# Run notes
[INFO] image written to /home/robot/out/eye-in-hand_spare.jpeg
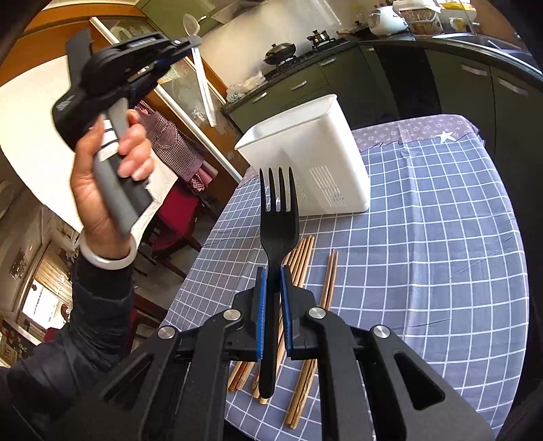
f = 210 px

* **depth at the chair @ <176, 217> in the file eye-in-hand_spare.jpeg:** 134.5cm.
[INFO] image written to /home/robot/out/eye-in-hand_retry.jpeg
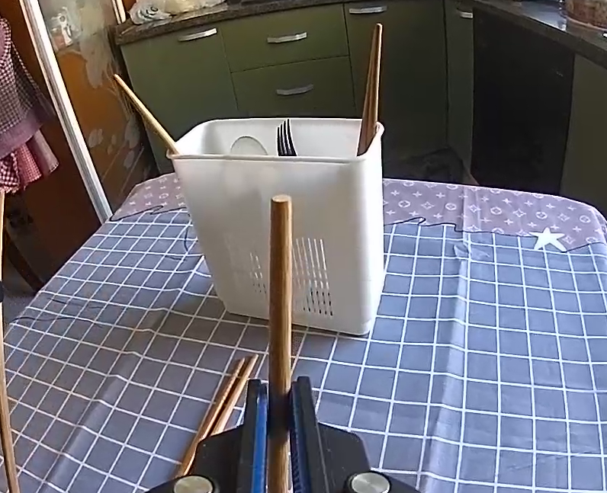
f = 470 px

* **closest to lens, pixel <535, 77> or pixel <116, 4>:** Pixel <535, 77>.
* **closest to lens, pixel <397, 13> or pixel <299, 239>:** Pixel <299, 239>.
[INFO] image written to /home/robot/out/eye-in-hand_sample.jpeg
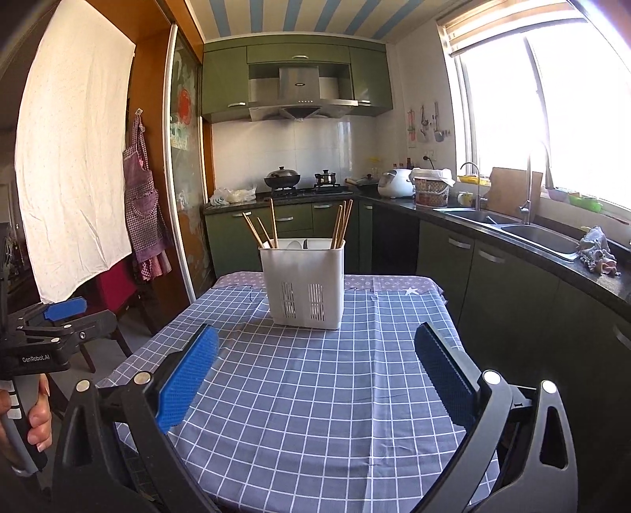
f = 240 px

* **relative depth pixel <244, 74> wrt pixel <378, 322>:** 114.2cm.
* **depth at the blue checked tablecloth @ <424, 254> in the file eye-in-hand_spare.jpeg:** 19.6cm.
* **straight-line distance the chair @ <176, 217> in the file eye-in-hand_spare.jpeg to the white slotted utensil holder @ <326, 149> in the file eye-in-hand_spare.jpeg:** 132.6cm.
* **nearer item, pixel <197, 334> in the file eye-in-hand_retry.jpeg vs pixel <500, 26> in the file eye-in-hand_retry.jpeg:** Pixel <197, 334> in the file eye-in-hand_retry.jpeg.
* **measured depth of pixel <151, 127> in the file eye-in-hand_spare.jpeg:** 109.0cm.
